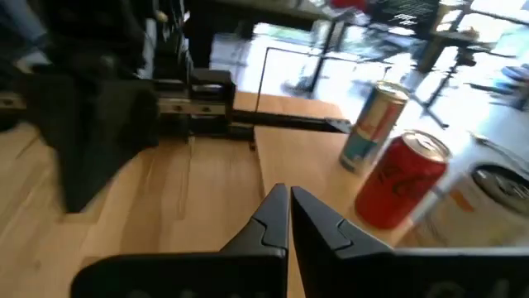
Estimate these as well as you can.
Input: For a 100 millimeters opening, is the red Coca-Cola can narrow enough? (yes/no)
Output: Yes
